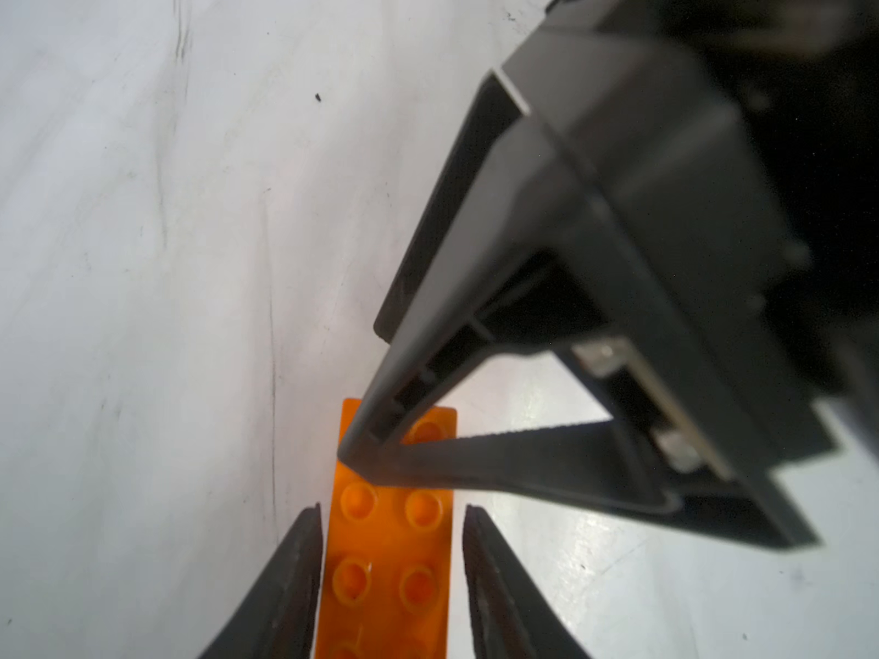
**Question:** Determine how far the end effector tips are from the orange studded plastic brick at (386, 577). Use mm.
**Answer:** 12

